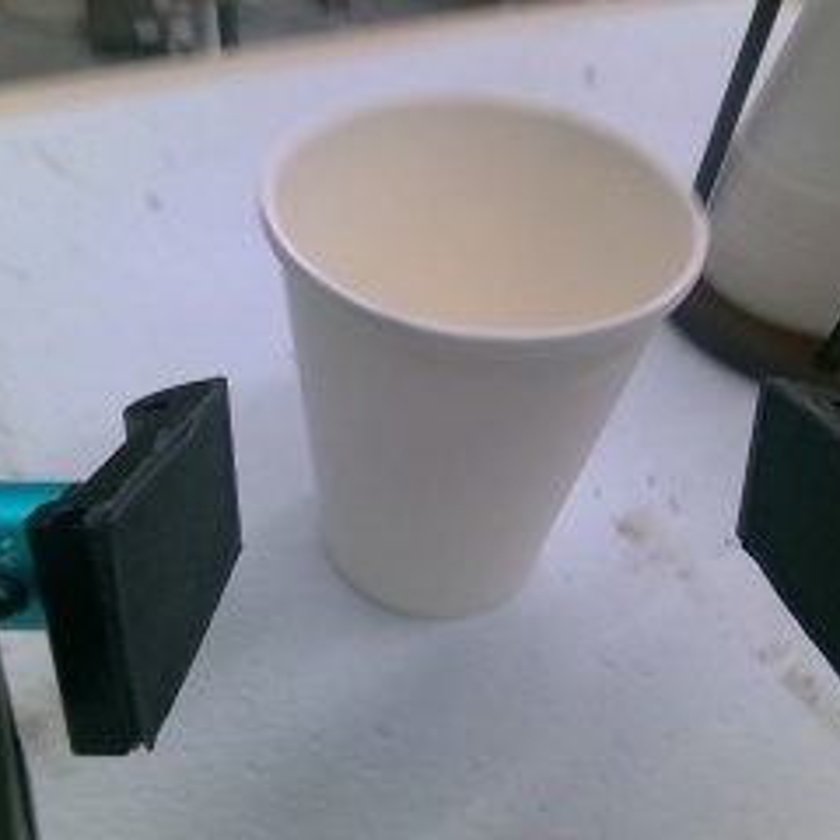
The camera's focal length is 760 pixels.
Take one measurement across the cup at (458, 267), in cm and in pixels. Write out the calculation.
Actual size ≈ 9.4 cm
Opposite edges: (319, 513), (547, 111)
Apparent size = sqrt((547 - 319)^2 + (513 - 111)^2) = 462 px
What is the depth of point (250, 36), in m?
2.028
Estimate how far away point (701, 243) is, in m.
0.122
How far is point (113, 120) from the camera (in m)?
0.325
